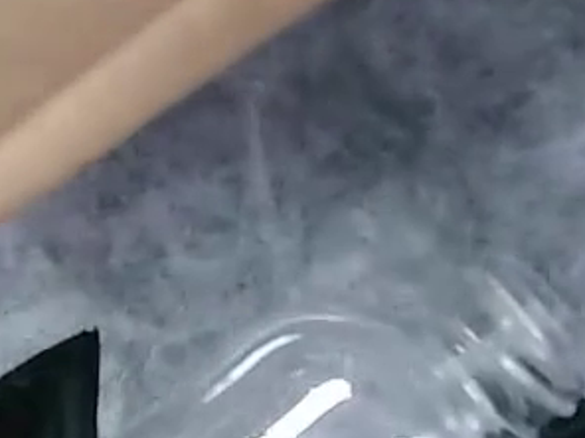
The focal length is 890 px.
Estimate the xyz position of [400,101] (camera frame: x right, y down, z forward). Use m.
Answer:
(0.014, -0.015, 0.119)

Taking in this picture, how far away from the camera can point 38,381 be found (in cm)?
11.4

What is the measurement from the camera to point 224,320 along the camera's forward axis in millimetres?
132

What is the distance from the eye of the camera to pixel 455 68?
117 millimetres

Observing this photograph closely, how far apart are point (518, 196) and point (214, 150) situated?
41 millimetres

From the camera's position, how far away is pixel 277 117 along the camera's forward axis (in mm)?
121

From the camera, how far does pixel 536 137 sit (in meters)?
0.118

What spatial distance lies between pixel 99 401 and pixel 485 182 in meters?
0.068

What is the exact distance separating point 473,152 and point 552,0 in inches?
0.82

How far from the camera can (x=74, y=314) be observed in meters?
0.135

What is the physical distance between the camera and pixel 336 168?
0.403 feet

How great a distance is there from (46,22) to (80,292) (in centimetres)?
4.1

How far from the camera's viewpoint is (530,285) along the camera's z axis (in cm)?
12.4

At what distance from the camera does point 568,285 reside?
0.124 metres

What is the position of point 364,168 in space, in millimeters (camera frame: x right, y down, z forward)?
(10, -7, 122)

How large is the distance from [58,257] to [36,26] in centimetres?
3.4

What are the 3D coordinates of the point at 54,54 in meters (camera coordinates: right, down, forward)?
(-0.034, -0.024, 0.125)

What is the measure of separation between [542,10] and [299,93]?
31mm
